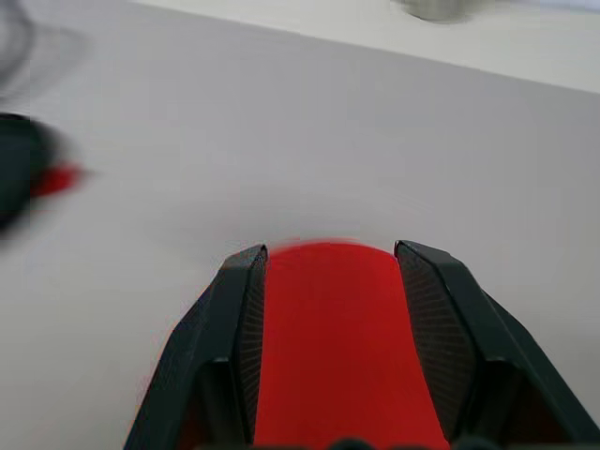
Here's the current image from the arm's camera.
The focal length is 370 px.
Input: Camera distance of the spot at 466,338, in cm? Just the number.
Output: 6.3
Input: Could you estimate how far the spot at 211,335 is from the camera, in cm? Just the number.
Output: 6.4
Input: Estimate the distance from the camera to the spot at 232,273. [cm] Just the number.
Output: 7.7
